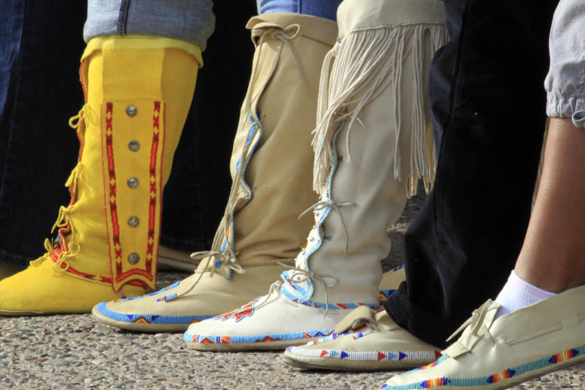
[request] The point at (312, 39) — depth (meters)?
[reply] Roughly 1.564 meters from the viewpoint.
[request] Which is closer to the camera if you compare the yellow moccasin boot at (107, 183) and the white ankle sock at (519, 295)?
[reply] The white ankle sock is the nearer one.
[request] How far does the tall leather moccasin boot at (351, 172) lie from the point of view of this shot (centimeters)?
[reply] Close to 142.9 centimeters.
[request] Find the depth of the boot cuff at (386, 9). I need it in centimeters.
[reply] 139.9 centimeters from the camera.
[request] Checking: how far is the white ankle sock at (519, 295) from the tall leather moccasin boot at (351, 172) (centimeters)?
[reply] It comes to 29.5 centimeters.
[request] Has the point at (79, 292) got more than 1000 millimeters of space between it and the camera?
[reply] Yes
